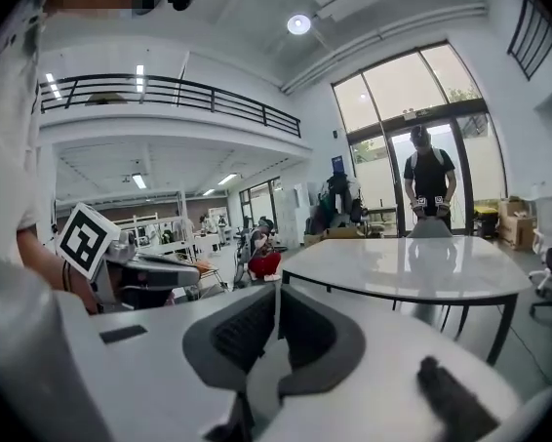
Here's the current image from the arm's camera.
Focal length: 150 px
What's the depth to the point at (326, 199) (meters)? 3.587 m.
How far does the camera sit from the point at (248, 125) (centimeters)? 255.4 cm.
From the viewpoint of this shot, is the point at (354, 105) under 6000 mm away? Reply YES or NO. YES.
